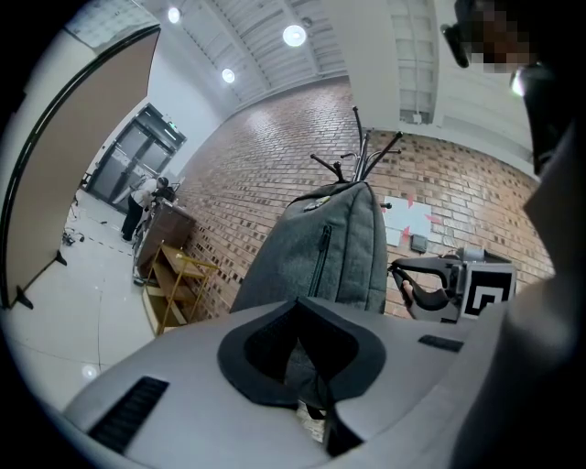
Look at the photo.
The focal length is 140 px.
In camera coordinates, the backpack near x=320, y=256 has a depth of 20.1 centimeters.
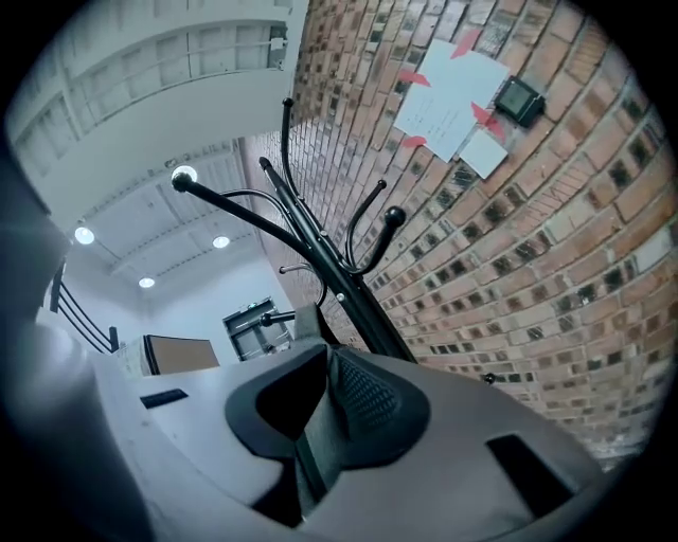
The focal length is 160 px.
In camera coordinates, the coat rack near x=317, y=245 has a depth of 24.7 centimeters.
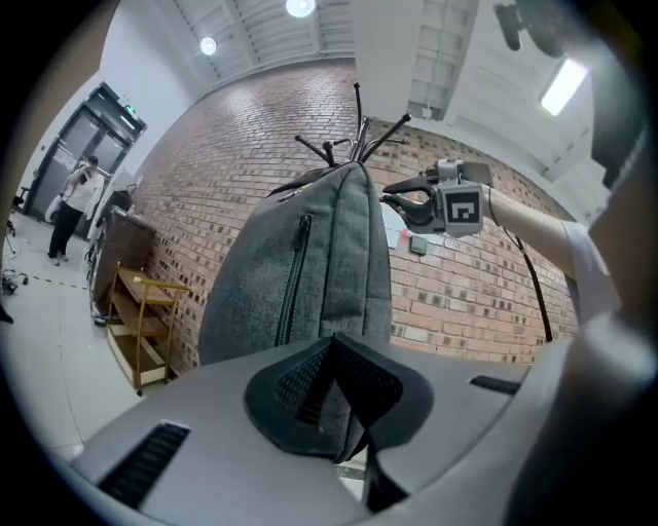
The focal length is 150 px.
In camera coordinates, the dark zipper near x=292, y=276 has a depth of 15.2 centimeters.
